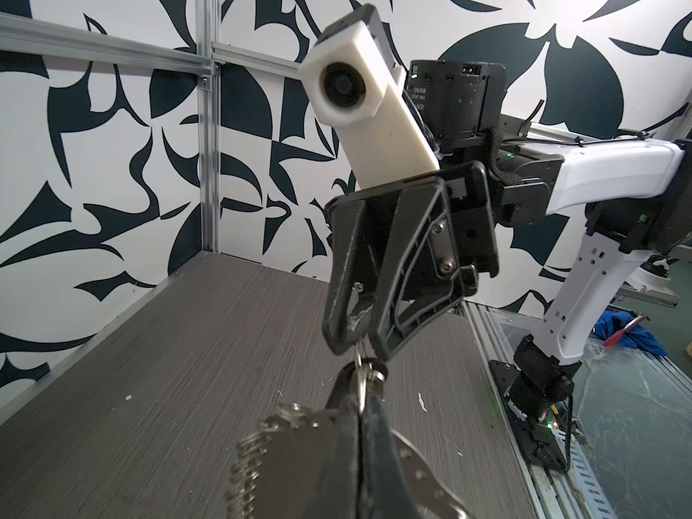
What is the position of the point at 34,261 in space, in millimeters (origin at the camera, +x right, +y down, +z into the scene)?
(-428, 2, 419)

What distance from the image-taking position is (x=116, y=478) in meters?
0.359

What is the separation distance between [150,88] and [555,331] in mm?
795

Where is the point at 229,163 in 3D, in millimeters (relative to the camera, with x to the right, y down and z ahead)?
(-295, -230, 743)

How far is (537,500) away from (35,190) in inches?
31.60

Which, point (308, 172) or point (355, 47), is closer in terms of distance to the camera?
point (355, 47)

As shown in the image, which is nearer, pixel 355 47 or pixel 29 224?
pixel 355 47

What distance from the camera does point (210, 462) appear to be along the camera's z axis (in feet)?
1.279

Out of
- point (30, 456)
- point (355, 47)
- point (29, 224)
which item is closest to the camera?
point (355, 47)

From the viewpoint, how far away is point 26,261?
0.409m

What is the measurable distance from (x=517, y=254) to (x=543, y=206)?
0.577 meters

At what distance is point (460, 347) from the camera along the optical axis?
661 millimetres

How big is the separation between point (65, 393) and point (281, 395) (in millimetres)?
294

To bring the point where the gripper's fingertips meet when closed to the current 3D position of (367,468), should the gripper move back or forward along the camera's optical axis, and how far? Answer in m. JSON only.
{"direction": "back", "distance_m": 0.030}

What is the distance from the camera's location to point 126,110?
496 mm

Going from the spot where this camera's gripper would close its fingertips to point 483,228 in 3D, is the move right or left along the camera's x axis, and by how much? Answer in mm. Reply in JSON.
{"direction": "right", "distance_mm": 77}

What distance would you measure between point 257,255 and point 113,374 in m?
0.436

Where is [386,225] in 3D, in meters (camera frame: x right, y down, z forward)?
(0.024, -0.019, 0.169)

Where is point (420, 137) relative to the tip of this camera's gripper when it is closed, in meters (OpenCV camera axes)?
(0.036, -0.108, 0.054)

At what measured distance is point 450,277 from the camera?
0.510 feet

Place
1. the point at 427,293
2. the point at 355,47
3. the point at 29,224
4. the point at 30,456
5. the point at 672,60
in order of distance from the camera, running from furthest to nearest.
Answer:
1. the point at 672,60
2. the point at 29,224
3. the point at 30,456
4. the point at 427,293
5. the point at 355,47

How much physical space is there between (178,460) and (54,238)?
1.125 feet

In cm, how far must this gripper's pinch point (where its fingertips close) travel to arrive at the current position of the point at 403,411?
46.0

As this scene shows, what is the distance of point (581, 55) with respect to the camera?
0.548 m

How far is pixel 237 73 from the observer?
0.651 meters

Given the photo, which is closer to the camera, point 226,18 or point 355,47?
point 355,47

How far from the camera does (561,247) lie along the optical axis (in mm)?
725
